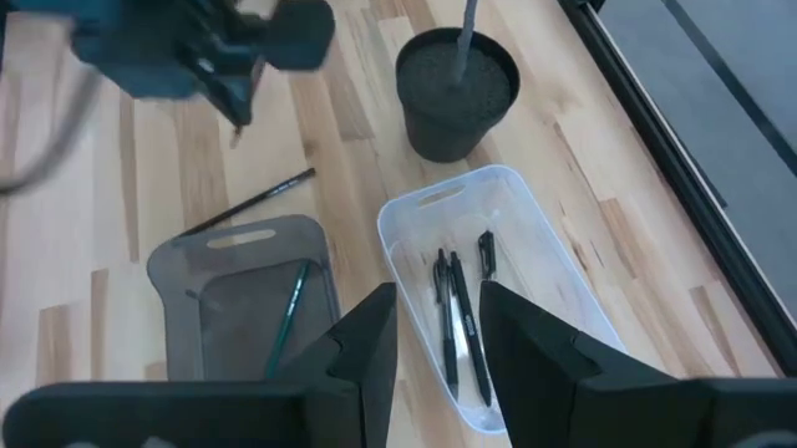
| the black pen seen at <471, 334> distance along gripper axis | 22.0 cm. |
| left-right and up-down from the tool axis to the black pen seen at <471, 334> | Right 5.5 cm and down 16.9 cm. |
